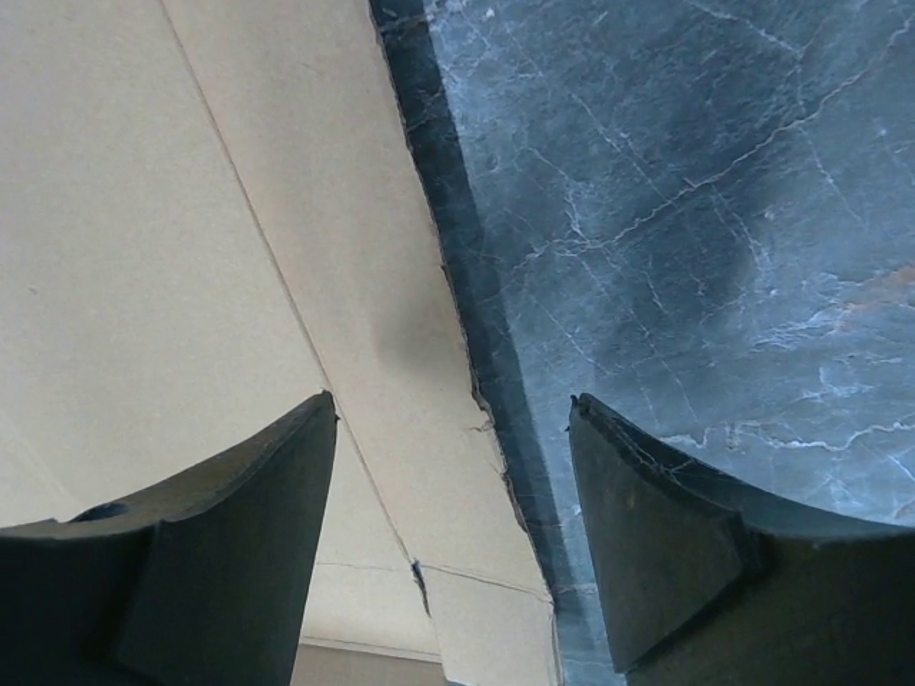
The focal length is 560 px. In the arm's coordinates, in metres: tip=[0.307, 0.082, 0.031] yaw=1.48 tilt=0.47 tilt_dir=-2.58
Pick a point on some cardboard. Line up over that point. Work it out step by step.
Cardboard: at (210, 185)
Going straight down, the gripper lands at: (471, 368)
Error right in the image ≈ -0.079 m
Error up in the image ≈ 0.049 m
Image right, in the arm's axes = (cos(yaw), sin(yaw)) = (cos(1.48), sin(1.48)) = (0.091, 0.996)
Image up, in the arm's axes = (-sin(yaw), cos(yaw)) = (-0.996, 0.091)
Move = error right × image right + error up × image up = -0.079 × (0.091, 0.996) + 0.049 × (-0.996, 0.091) = (-0.056, -0.074) m
Target = tip + move = (0.307, 0.082) + (-0.056, -0.074) = (0.251, 0.008) m
Length of the move = √((-0.056)² + (-0.074)²) = 0.093 m
Already lined up (within 0.02 m)? 0.093 ≥ 0.02, so no
